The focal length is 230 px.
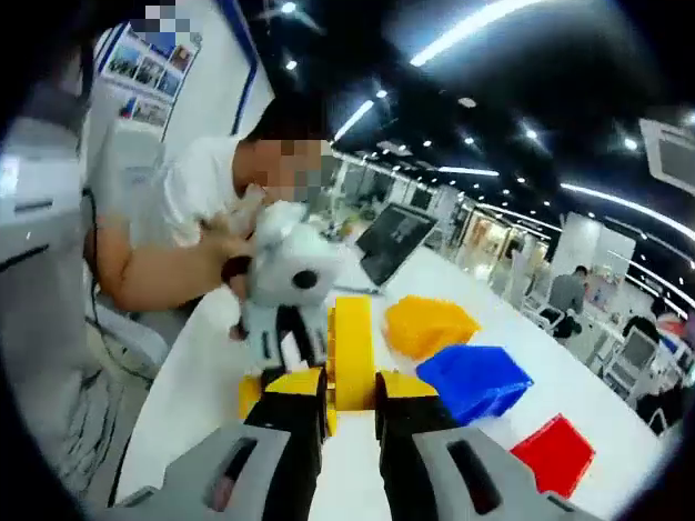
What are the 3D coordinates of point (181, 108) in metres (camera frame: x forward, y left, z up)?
(1.385, 1.513, 1.383)

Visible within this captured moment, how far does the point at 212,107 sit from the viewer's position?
195.7 cm

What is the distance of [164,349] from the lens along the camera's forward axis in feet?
0.96

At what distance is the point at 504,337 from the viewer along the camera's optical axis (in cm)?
58.2

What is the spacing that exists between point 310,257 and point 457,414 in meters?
0.28

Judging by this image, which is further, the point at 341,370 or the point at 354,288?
the point at 354,288

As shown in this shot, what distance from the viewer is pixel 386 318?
0.47m

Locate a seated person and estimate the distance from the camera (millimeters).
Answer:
[212,203], 468 millimeters

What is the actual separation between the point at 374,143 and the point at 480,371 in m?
5.66

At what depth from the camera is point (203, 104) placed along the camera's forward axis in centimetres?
174.2

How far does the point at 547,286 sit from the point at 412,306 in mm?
2611

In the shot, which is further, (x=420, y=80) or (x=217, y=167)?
(x=420, y=80)

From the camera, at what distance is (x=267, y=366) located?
0.575 ft

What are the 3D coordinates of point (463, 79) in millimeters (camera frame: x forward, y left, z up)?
(1904, -1370, 2154)

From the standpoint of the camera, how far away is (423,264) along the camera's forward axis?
115.8 centimetres

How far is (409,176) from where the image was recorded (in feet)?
16.93

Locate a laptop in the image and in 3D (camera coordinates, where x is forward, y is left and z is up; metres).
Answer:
(395, 242), at (0.705, -0.147, 0.054)

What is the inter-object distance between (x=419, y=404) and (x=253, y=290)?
0.17 metres

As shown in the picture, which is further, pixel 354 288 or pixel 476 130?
pixel 476 130

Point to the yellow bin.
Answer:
(429, 323)
